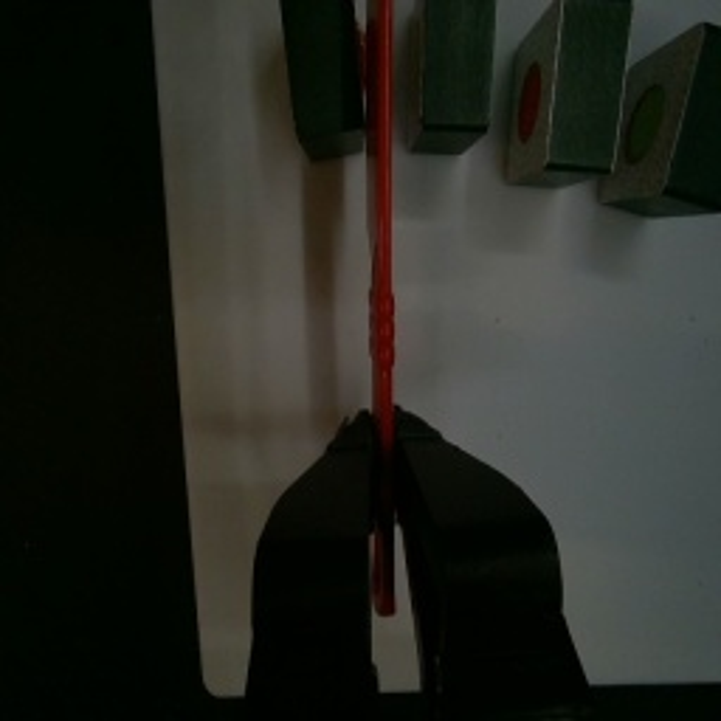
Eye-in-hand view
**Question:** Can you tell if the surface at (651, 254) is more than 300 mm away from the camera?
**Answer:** No

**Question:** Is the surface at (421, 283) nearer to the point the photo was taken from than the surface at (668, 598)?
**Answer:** Yes

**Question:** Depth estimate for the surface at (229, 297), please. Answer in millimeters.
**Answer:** 143 mm

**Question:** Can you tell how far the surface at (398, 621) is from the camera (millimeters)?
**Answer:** 165 mm

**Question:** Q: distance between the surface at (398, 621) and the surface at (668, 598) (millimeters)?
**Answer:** 103 mm

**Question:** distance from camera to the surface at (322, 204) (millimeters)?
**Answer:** 139 mm

